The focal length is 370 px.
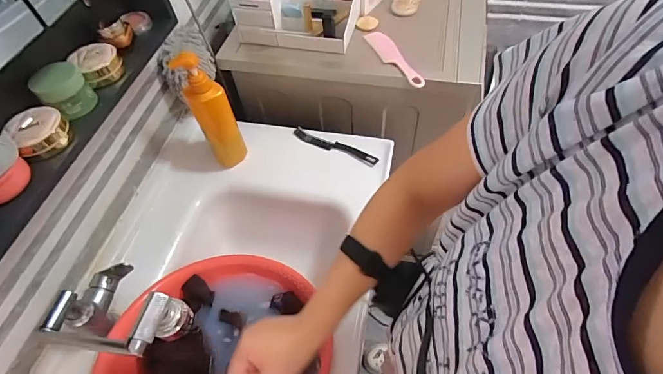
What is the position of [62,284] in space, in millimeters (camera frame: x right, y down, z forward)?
(-467, 170, 648)

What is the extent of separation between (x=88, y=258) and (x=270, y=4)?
617 mm

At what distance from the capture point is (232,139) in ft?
2.510

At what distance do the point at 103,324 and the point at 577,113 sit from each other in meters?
0.696

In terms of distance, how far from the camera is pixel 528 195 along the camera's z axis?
0.841 feet

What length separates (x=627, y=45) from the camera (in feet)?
0.681

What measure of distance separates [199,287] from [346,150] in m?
0.416

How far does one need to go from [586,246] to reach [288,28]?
800 mm

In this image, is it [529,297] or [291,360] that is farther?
[291,360]

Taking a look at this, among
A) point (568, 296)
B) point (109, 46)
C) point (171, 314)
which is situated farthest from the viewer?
point (109, 46)

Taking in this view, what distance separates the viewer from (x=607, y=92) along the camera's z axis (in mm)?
211

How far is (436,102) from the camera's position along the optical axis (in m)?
0.824

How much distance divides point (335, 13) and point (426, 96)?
293mm

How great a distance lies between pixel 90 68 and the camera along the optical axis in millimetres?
541

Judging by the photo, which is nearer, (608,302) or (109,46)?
(608,302)

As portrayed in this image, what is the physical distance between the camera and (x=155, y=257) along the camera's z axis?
733mm

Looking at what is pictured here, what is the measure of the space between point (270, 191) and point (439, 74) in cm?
43.8

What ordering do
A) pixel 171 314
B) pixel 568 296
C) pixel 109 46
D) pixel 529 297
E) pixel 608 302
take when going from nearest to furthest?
pixel 608 302 < pixel 568 296 < pixel 529 297 < pixel 171 314 < pixel 109 46

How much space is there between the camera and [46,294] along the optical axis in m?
0.628

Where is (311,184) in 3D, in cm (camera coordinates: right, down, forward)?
(-4.4, -0.6, 81.6)

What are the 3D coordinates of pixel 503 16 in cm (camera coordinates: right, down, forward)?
(90.9, -90.2, 197.5)

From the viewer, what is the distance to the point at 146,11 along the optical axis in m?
0.647

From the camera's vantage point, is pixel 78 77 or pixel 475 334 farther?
pixel 78 77
